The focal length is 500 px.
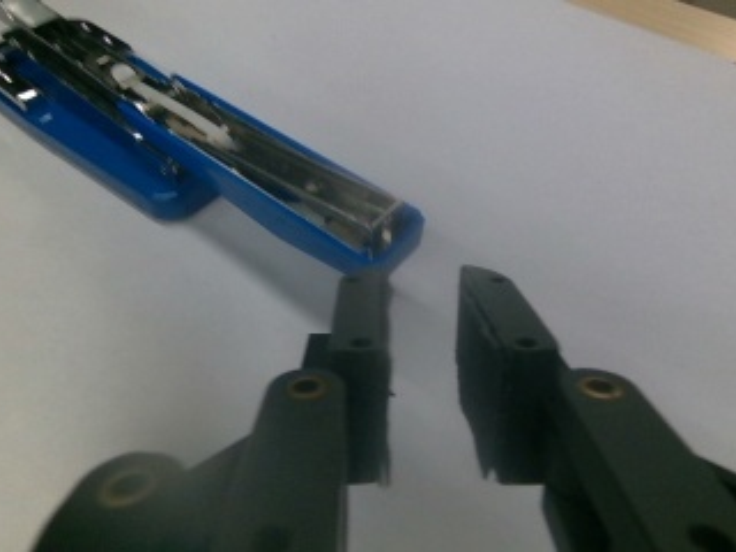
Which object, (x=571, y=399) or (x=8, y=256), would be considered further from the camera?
(x=8, y=256)

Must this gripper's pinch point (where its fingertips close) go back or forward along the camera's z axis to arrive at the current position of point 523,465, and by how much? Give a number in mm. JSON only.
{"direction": "back", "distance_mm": 40}

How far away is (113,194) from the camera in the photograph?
0.19 meters

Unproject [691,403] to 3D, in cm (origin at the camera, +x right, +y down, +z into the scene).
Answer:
(9.5, 3.8, 14.5)

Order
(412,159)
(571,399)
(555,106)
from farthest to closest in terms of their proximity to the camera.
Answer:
(555,106) > (412,159) > (571,399)

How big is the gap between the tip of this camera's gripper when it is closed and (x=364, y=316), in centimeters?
2.9

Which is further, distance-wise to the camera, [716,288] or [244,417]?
[716,288]

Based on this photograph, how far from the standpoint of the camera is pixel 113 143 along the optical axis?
0.620 ft

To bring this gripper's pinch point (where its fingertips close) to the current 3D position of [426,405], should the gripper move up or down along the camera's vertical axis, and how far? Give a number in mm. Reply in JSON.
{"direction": "down", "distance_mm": 31}

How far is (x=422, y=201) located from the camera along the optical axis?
0.19 metres

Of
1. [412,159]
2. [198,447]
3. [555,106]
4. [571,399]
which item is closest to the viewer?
[571,399]

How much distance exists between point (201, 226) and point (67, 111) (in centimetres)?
7.8

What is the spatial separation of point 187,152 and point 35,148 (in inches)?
3.48

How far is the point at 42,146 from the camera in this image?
8.05 inches

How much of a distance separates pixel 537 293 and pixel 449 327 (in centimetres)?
3.4

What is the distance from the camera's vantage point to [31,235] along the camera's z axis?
6.96 inches

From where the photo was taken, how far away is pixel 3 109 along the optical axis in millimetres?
210

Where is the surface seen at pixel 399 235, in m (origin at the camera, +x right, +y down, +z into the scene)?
(0.008, -0.011, 0.134)

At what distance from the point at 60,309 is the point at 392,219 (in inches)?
4.34

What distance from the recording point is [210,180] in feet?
0.53

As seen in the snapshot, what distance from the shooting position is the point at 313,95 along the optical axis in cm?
22.8

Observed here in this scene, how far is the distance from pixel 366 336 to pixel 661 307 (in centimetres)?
12.9

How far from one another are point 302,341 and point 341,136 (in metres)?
0.10

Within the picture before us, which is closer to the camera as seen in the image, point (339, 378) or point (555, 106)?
point (339, 378)

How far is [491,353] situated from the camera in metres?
0.07

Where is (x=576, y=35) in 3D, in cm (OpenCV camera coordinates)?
(11.2, -12.9, 26.5)

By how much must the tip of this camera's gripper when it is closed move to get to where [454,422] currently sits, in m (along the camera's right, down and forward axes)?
(0.014, 0.035, 0.028)
